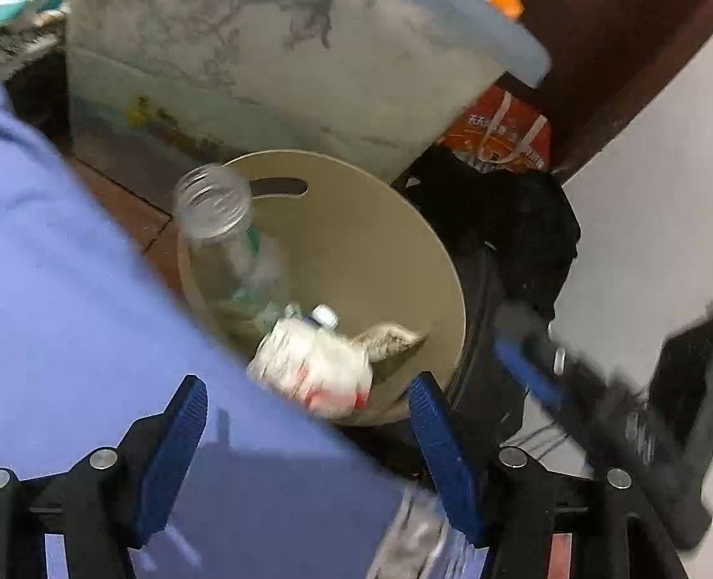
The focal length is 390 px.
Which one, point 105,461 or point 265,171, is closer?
point 105,461

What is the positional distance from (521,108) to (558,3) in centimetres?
32.3

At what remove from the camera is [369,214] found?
34.5cm

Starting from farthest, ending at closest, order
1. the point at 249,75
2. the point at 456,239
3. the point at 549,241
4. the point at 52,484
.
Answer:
the point at 549,241
the point at 456,239
the point at 249,75
the point at 52,484

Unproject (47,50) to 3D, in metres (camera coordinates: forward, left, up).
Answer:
(0.270, 0.337, 0.275)

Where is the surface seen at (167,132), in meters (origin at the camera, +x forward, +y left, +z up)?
(0.329, 0.183, 0.157)

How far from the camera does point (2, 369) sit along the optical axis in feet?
0.359

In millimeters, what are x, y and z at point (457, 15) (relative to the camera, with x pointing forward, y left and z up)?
(193, -68, 169)

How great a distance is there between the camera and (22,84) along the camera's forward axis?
268mm

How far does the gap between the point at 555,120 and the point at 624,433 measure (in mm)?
1002

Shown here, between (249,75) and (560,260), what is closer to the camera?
(249,75)

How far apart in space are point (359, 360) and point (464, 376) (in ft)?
1.239

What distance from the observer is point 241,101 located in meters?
0.288

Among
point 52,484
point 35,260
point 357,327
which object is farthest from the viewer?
point 357,327

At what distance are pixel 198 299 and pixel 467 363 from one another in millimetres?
482

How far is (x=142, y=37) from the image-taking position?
0.821 feet

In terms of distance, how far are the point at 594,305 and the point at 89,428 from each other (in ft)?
2.795

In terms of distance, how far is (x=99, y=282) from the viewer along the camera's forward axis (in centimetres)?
15.1

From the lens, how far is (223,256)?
0.210m

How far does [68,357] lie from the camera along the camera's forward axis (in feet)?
0.424

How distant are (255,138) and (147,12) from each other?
157mm

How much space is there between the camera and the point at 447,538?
17.3cm

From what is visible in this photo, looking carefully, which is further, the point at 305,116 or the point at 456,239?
the point at 456,239
